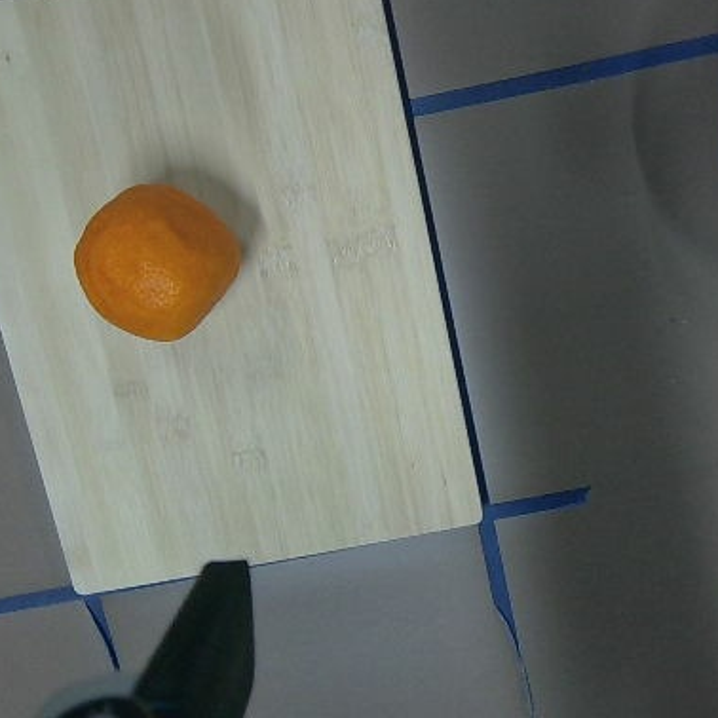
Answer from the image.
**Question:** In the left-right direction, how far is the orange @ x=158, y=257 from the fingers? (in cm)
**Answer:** About 15.1 cm to the left.

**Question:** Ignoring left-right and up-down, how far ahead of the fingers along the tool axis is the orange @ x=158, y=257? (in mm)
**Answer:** It's 266 mm.

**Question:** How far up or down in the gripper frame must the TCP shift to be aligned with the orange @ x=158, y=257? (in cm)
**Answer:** The gripper should go 3.1 cm up.

